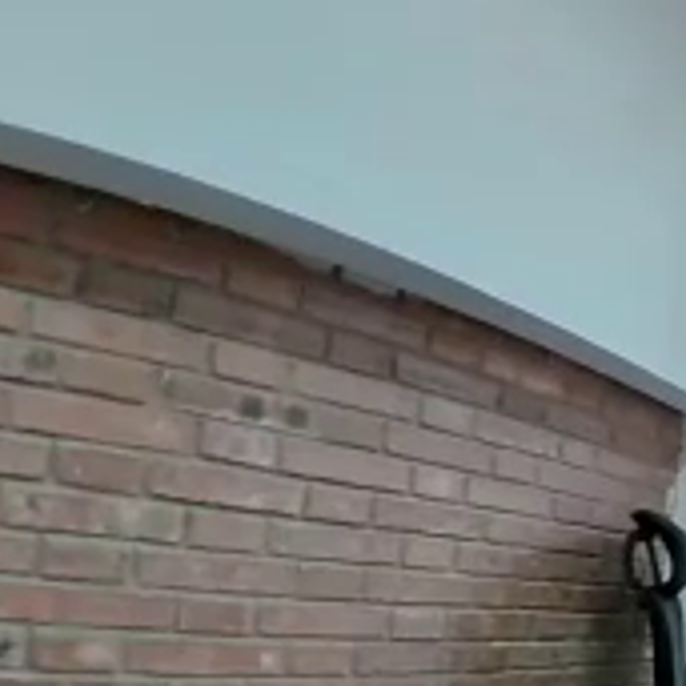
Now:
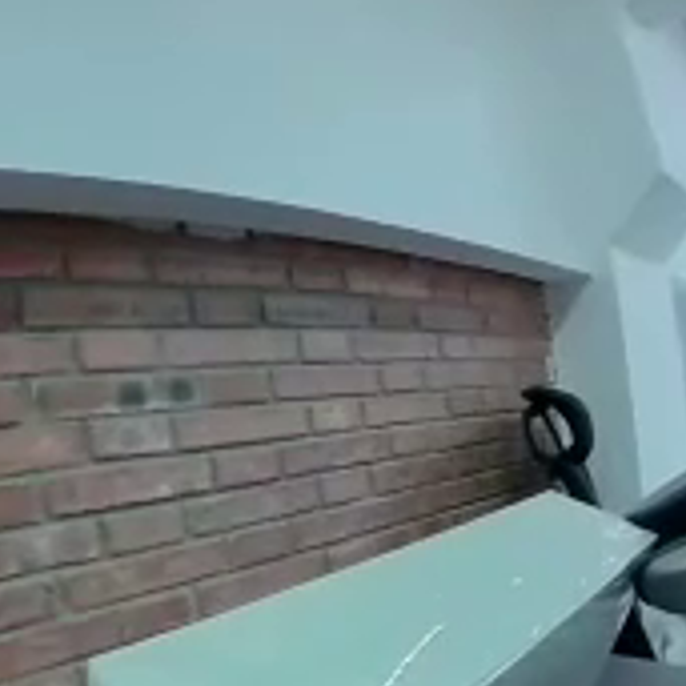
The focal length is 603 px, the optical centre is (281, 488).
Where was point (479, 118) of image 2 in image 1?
[649, 236]
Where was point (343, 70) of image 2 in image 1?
[524, 161]
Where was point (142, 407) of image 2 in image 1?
[257, 421]
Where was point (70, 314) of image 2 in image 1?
[216, 322]
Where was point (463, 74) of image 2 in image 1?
[643, 191]
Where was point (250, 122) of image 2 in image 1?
[423, 189]
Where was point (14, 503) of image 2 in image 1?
[117, 471]
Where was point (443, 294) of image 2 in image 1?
[576, 399]
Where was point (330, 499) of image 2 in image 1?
[411, 561]
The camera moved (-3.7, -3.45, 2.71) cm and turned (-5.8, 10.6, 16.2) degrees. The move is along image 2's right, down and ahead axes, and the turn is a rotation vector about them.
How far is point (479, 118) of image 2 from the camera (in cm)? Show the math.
In image 1: (649, 236)
Lens distortion: too large to triangulate
Depth by eye ≈ 106.4 cm
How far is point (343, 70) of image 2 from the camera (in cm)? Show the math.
In image 1: (524, 161)
Lens distortion: too large to triangulate
Depth by eye ≈ 83.6 cm
